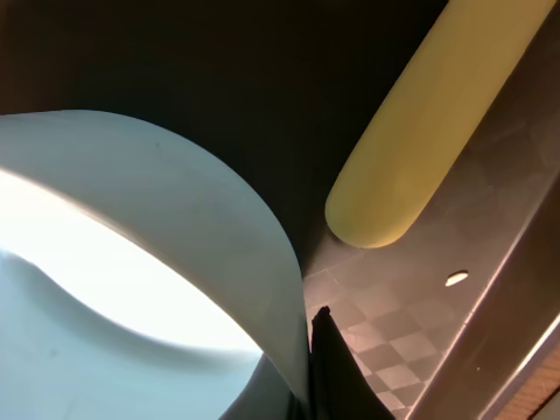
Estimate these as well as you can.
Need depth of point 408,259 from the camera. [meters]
Maybe 0.105 meters.
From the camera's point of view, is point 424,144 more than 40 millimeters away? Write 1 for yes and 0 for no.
1
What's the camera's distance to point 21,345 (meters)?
Its depth is about 0.121 meters.
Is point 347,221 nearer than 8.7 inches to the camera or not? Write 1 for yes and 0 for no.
1
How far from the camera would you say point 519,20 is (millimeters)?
Roughly 61 millimeters from the viewpoint.
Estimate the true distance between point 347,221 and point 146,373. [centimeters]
Around 9.0 centimeters.
